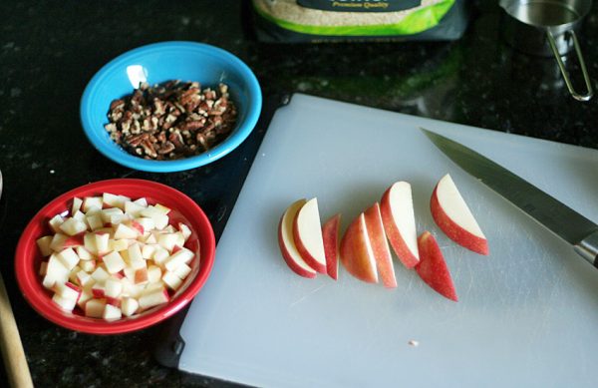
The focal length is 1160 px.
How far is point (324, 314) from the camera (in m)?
0.820
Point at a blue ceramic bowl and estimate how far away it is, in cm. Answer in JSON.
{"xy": [161, 72], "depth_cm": 95.4}
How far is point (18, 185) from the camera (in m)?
0.907
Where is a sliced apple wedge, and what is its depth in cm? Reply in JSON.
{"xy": [401, 222], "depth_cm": 85.0}
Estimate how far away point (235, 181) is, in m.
0.902
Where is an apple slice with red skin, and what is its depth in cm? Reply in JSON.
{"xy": [380, 246], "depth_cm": 83.6}
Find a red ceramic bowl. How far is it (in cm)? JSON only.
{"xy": [133, 192], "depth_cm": 85.1}
